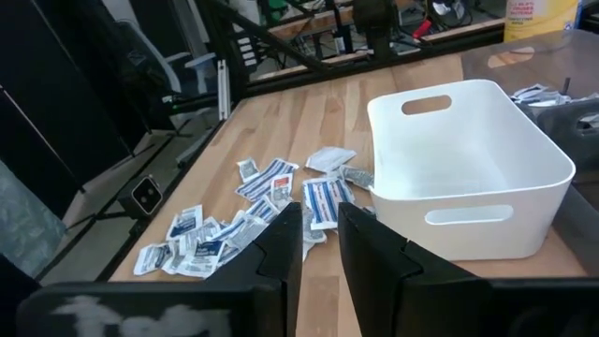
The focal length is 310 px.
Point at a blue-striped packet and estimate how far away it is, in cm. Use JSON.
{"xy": [255, 188], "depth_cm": 43.1}
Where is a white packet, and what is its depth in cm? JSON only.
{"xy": [154, 253], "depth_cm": 36.7}
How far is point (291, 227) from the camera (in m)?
0.084
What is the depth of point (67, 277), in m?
1.796
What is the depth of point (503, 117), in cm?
30.5
